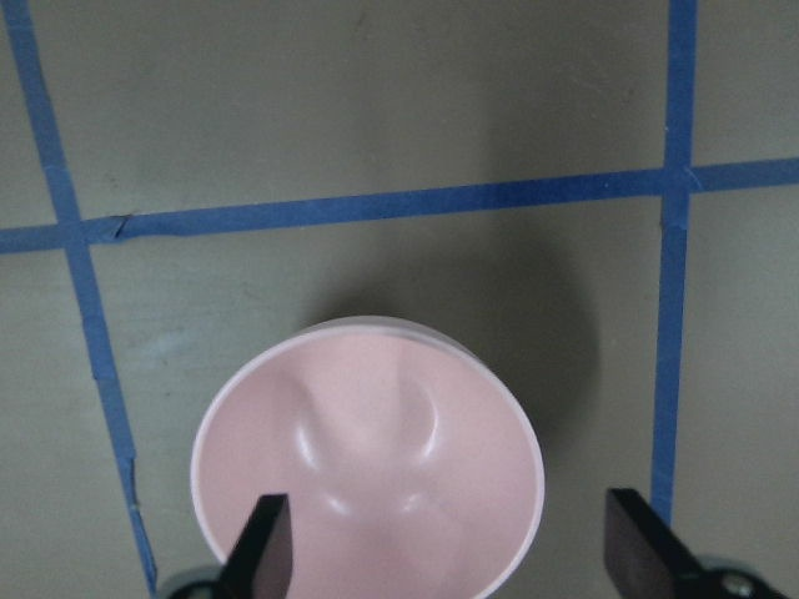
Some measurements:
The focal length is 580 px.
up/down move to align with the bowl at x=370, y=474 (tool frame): 3 centimeters down
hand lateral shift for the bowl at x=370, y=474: 3 centimeters left
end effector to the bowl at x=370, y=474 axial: 9 centimeters
